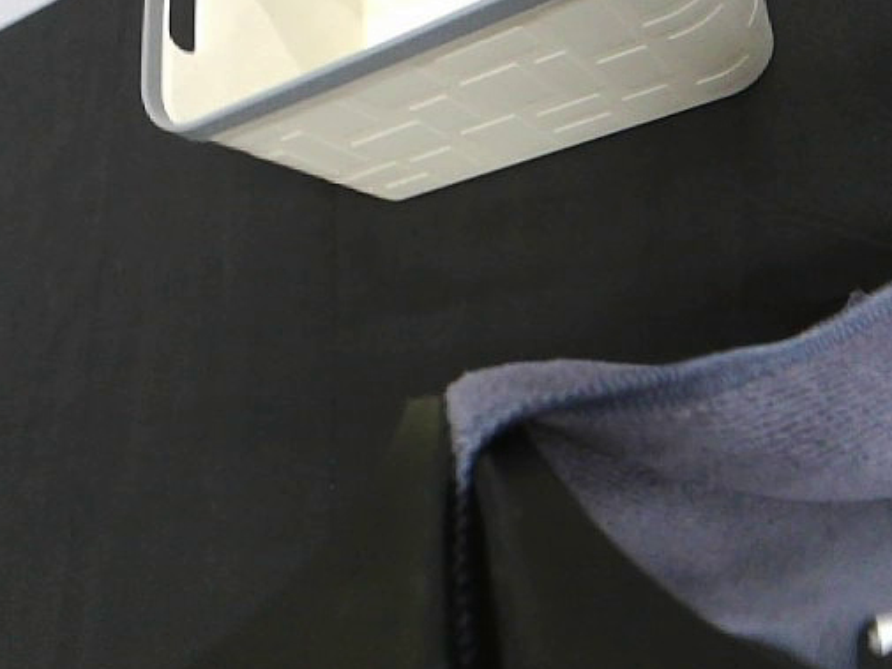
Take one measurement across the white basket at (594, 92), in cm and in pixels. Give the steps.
True size ≈ 38.8 cm
Edge pixels: (143, 22), (769, 22)
Apparent size = 769 - 143 = 626 px
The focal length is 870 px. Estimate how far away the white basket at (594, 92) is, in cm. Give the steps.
Distance = focal length × true size / apparent size = 870 × 38.8 / 626 = 53.9 cm
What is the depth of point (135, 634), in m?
0.708
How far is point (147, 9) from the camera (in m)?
0.572
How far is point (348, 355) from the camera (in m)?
0.658
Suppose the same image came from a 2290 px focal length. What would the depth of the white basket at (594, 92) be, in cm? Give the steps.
Distance = focal length × true size / apparent size = 2290 × 38.8 / 626 = 141.9 cm
